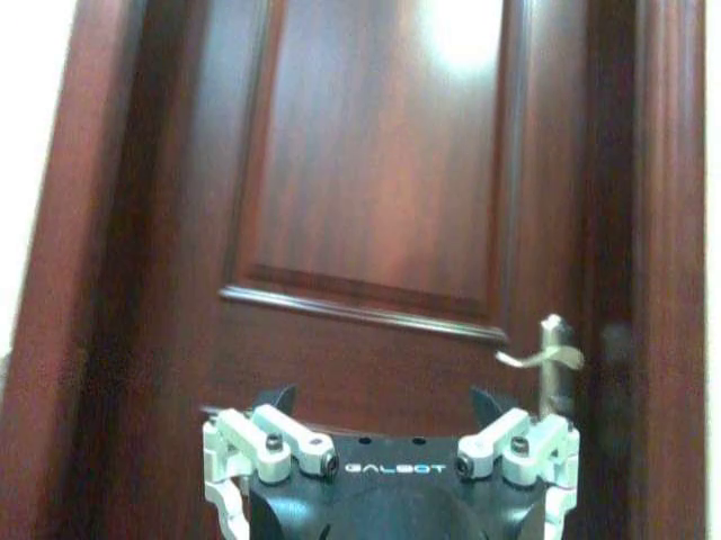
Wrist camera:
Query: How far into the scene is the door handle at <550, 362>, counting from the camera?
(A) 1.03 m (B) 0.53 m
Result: B
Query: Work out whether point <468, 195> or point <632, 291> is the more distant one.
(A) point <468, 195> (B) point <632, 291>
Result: A
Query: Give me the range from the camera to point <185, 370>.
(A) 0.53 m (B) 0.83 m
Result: A
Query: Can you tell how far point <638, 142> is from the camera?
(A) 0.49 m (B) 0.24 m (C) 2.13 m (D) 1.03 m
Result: A
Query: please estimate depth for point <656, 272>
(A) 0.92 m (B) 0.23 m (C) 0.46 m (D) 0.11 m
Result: C
